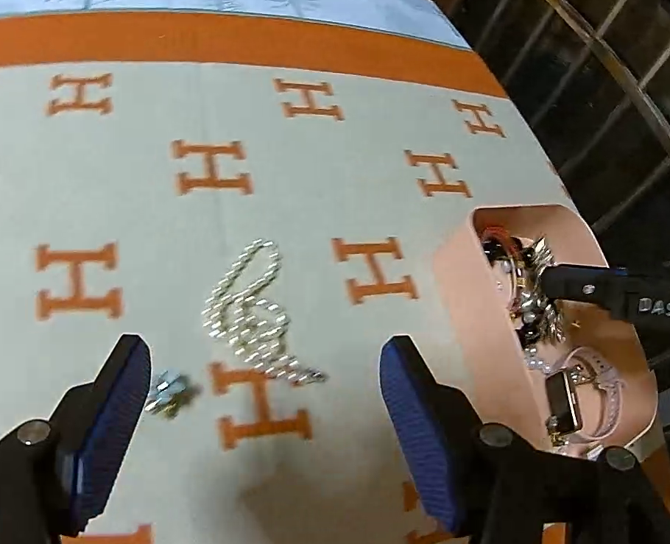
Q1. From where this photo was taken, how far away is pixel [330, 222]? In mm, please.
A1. It's roughly 282 mm from the lens.

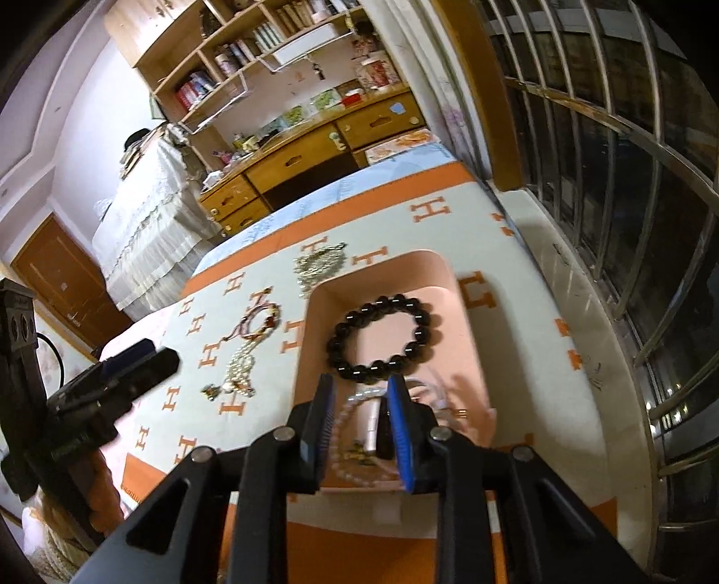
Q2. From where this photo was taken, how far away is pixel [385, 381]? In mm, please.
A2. It's roughly 210 mm from the lens.

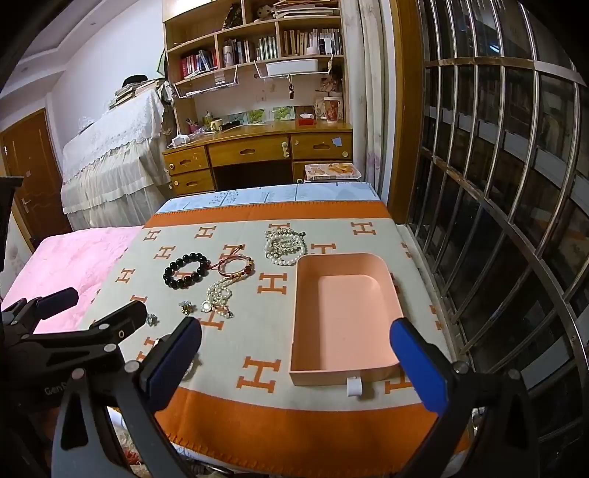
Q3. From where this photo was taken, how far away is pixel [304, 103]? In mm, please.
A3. It's roughly 1370 mm from the lens.

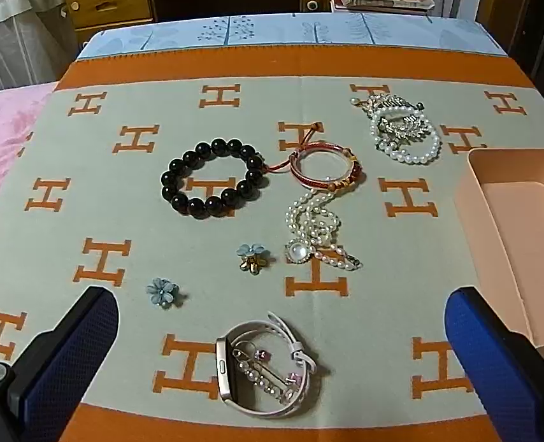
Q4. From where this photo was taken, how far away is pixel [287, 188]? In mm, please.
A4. It's roughly 339 mm from the lens.

